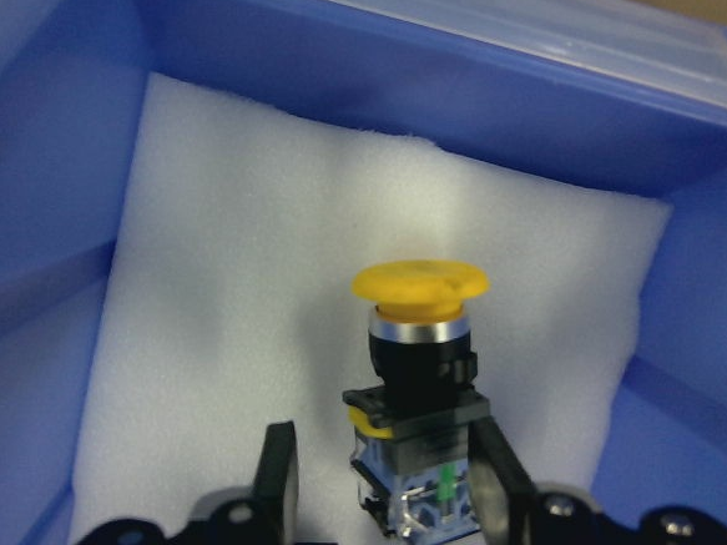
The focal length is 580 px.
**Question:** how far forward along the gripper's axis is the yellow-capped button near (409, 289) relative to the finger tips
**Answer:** Roughly 0.7 centimetres ahead of the tips.

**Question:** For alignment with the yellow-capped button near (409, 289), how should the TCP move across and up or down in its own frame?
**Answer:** You'd move 0.8 centimetres to the right and 4.5 centimetres up.

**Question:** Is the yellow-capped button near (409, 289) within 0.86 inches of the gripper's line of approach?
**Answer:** No.

